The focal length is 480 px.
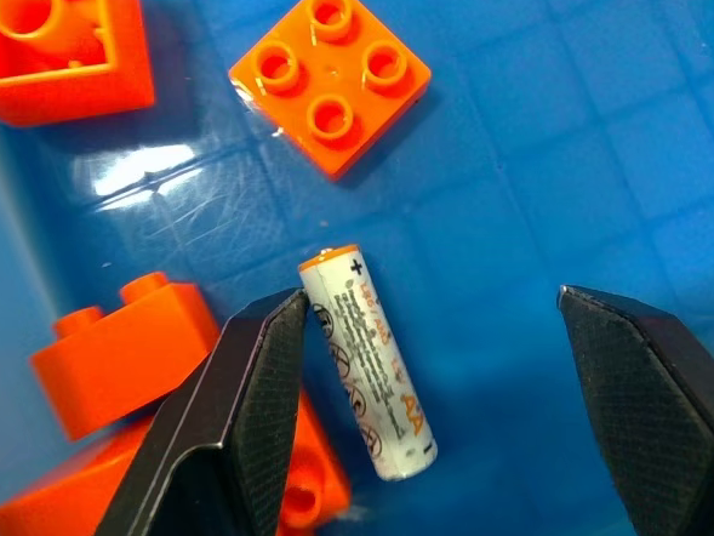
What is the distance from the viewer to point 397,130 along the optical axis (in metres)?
0.12

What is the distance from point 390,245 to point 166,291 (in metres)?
0.05

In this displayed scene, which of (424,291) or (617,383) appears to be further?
(424,291)

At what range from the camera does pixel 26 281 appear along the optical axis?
0.11m

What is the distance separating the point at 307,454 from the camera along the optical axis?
102 millimetres

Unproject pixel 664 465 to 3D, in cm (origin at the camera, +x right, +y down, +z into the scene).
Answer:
(4.4, 2.8, 6.7)

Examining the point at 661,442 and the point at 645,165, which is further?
the point at 645,165

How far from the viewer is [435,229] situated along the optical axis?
120 mm

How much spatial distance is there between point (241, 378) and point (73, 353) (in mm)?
50

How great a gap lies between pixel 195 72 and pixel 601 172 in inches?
4.19

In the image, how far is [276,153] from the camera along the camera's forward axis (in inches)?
4.62

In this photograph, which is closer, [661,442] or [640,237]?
[661,442]

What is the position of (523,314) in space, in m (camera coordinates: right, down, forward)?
(0.042, 0.012, 0.120)

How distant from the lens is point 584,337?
9.3 cm

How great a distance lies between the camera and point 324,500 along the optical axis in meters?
0.10

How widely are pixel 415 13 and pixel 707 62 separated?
0.264 ft

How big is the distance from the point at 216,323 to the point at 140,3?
79mm

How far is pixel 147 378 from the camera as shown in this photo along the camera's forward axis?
9.6 centimetres

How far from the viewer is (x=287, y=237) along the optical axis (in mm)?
117

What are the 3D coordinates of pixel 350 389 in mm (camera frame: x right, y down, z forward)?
(-1, 28, 108)
